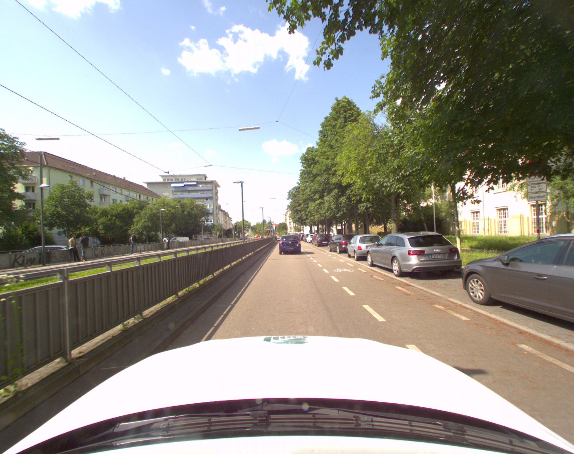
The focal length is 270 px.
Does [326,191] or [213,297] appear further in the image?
[326,191]

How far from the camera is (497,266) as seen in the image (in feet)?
16.6

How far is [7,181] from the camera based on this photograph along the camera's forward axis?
22735mm

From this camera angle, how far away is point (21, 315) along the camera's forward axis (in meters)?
2.23

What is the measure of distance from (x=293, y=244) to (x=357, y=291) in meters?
12.9

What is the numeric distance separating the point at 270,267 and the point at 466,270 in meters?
8.05

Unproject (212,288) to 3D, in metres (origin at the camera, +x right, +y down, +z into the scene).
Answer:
(-2.01, 1.62, 7.13)

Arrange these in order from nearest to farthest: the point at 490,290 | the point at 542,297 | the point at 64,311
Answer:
the point at 64,311
the point at 542,297
the point at 490,290

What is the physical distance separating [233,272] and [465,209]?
38617mm

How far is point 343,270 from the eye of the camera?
436 inches

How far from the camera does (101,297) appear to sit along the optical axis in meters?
3.26

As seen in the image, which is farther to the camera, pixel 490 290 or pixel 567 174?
pixel 567 174

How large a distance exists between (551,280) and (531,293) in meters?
0.42

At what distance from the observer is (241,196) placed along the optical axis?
16408 mm

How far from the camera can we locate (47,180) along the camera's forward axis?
4466 centimetres

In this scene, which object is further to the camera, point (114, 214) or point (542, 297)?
point (114, 214)

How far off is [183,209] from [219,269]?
61.5m

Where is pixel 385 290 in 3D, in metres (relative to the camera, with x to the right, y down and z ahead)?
(2.62, 1.66, 7.18)

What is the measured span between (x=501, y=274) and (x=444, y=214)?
3634cm

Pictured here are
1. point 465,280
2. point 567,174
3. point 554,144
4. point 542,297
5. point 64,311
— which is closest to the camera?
point 64,311

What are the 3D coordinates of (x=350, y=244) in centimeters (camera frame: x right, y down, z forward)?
(373, 105, 1611)

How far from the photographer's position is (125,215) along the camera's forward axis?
150 ft

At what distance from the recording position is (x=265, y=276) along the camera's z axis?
969 centimetres
